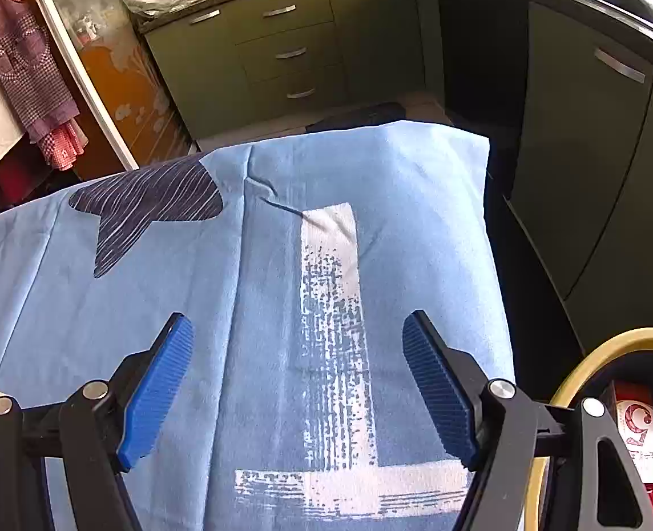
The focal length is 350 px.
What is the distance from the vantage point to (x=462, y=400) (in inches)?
3.05

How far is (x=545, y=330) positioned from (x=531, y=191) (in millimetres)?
387

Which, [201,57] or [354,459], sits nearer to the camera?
[354,459]

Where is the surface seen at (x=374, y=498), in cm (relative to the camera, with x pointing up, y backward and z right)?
(-11.5, -14.6, 2.6)

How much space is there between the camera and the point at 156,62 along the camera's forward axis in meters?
1.376

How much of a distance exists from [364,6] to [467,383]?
1.645 m

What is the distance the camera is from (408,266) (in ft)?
0.720

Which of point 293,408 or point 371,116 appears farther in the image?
point 371,116

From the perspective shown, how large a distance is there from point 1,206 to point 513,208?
2083mm

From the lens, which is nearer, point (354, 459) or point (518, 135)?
point (354, 459)

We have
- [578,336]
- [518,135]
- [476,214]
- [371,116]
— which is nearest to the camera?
[476,214]

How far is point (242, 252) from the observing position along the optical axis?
0.256m

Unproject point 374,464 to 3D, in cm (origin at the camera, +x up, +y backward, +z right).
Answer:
(-10.1, -15.6, 2.6)

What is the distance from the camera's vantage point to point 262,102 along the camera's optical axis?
1587mm

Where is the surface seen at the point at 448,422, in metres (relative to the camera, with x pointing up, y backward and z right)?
(-0.041, -0.082, 0.032)

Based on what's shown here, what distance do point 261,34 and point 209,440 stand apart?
161.0 centimetres

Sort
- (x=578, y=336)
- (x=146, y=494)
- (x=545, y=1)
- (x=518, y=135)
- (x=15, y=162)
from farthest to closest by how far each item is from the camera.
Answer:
(x=15, y=162) > (x=518, y=135) > (x=578, y=336) > (x=545, y=1) > (x=146, y=494)

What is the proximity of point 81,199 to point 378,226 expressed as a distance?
33.0 centimetres

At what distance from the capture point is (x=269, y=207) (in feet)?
0.888

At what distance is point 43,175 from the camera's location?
4.013 ft

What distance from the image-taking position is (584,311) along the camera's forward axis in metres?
0.699

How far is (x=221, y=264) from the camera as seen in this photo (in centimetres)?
25.4

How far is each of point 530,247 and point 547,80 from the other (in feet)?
1.681
